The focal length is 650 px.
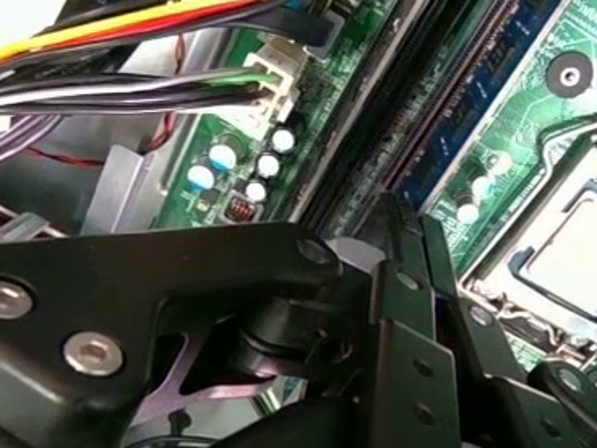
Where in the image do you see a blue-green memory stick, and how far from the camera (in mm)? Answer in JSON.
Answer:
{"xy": [518, 60], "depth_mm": 164}

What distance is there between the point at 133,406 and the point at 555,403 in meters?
0.067

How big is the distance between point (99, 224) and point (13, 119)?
0.255 feet

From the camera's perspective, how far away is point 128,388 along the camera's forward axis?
75 millimetres

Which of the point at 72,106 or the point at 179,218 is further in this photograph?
the point at 179,218

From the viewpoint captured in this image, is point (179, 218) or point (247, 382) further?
point (179, 218)

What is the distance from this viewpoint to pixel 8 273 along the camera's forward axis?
0.271 feet

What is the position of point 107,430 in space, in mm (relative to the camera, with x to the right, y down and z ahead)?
(-22, 24, 75)

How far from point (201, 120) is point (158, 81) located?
50 mm

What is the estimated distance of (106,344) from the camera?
79 mm

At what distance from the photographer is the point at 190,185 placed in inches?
7.92

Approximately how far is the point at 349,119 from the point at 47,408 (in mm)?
114

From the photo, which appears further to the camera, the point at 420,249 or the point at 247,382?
the point at 420,249

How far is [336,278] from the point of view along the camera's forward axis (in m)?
0.118

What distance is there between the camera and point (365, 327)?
0.355ft

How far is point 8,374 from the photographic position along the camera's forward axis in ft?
0.234

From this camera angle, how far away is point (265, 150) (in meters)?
0.184

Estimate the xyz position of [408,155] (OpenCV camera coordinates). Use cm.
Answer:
(3.1, -1.9, 18.1)
